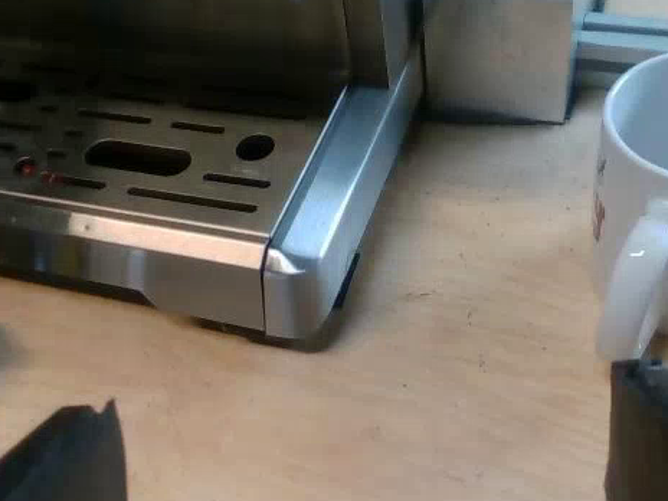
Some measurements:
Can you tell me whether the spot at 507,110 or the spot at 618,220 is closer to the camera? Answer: The spot at 618,220
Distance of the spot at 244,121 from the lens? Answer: ~17.2 inches
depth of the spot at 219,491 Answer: ~14.4 inches
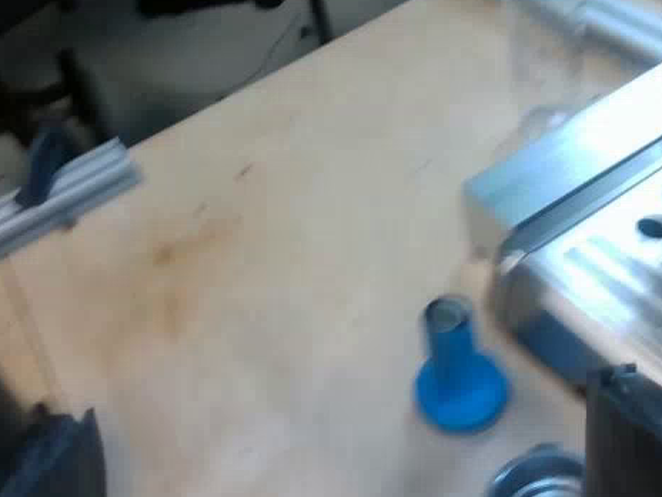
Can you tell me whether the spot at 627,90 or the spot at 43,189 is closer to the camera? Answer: The spot at 627,90
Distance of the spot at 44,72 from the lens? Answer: ~84.1 inches
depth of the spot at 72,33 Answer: ~88.5 inches
